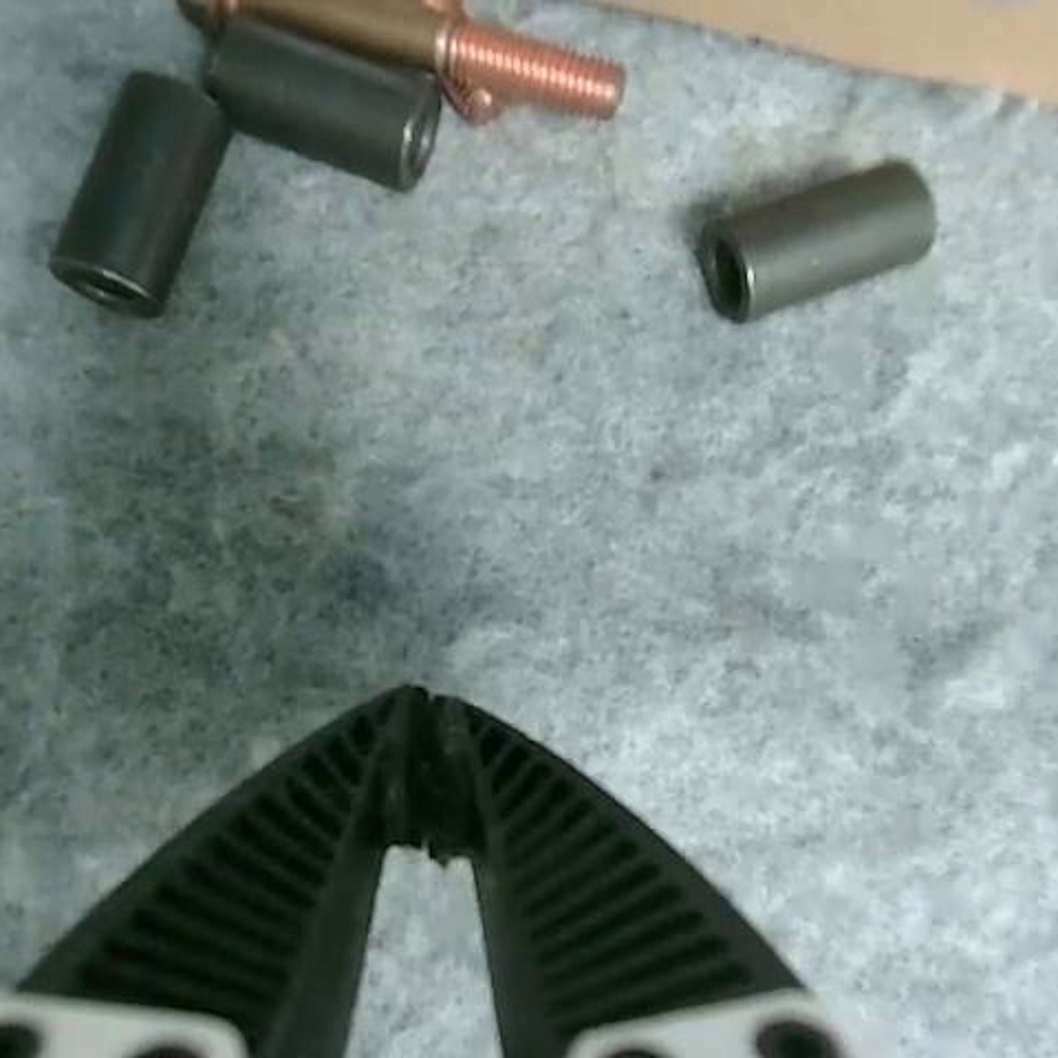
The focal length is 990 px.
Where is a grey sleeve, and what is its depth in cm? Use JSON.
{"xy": [816, 241], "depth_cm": 15.7}
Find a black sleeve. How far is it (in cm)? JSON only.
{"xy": [139, 197], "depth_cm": 15.2}
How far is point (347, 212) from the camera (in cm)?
16.8
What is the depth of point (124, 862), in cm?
14.5
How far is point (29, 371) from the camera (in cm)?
15.9
